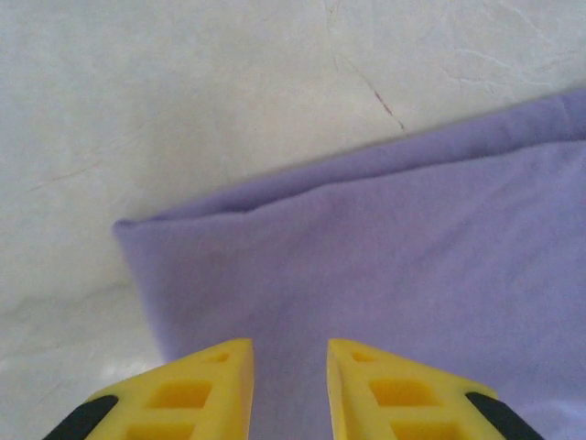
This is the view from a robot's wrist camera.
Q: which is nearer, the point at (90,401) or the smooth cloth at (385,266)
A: The point at (90,401)
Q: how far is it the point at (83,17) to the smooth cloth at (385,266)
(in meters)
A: Approx. 0.128 m
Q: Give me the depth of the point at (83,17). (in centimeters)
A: Approx. 9.8 cm
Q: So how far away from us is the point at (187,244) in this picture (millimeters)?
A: Approx. 118 mm
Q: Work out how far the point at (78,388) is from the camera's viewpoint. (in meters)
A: Approx. 0.123 m
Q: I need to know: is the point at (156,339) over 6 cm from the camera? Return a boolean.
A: True
